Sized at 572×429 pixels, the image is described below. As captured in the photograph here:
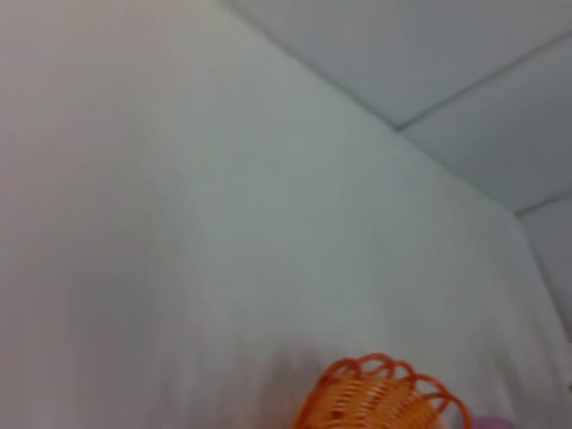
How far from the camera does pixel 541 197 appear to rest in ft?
2.564

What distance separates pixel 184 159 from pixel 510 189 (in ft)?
1.892

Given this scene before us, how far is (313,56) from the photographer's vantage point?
1.478 ft

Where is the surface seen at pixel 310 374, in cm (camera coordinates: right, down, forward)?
(1.7, 8.7, 30.1)

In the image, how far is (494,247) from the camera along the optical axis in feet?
2.227

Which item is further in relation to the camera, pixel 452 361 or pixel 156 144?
pixel 452 361

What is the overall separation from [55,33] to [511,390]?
486 mm

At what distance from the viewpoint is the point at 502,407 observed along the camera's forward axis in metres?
0.485

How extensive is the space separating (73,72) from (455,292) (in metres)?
0.392

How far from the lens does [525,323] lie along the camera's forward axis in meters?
0.643

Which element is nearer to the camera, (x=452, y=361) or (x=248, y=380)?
(x=248, y=380)

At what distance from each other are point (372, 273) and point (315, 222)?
0.218 feet

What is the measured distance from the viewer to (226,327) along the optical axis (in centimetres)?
26.7

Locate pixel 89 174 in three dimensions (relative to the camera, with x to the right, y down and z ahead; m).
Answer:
(-0.084, -0.019, 0.242)

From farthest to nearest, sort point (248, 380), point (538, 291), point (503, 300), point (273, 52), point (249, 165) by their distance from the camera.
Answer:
point (538, 291) → point (503, 300) → point (273, 52) → point (249, 165) → point (248, 380)

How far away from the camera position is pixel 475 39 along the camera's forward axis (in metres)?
0.458

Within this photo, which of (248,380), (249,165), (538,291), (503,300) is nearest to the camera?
(248,380)

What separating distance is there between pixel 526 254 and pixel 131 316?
0.696 metres

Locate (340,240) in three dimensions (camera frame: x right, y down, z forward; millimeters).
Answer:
(44, 17, 389)

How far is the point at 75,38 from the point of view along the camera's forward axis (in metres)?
0.271

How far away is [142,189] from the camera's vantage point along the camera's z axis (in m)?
0.262

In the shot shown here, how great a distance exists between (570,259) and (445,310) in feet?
1.301

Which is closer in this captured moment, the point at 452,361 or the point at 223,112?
the point at 223,112
